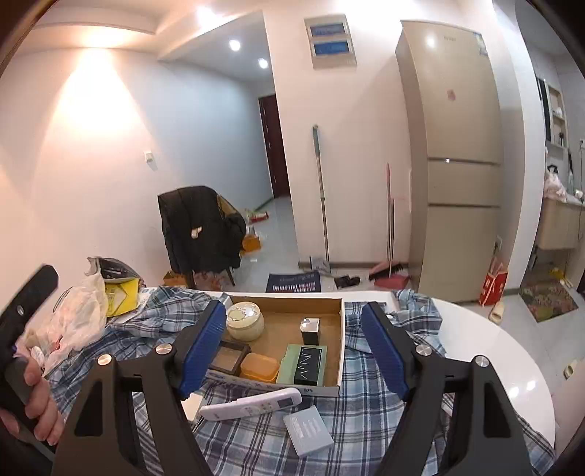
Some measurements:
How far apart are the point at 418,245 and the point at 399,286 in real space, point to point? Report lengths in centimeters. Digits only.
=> 35
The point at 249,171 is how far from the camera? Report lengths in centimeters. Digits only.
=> 368
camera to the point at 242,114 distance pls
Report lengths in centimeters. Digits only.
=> 336
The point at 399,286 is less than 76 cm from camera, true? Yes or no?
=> no
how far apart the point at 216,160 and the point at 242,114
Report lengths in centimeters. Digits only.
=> 126
